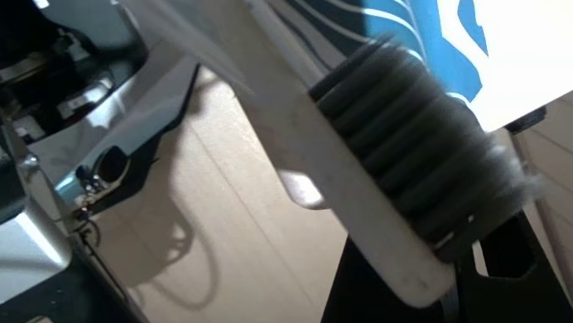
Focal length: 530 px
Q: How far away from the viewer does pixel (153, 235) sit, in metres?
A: Pixel (153, 235) sits about 1.103 metres away.
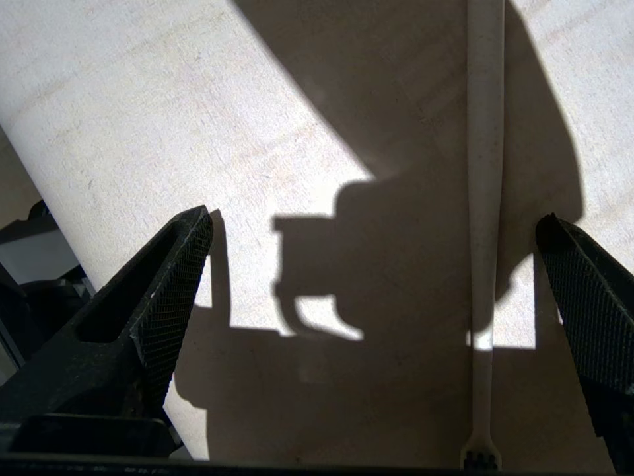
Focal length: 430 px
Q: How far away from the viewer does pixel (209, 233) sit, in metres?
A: Pixel (209, 233) sits about 0.119 metres away.
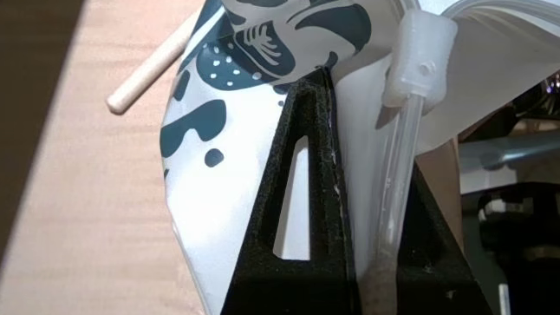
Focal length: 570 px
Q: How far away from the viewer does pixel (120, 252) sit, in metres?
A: Pixel (120, 252) sits about 0.258 metres away.
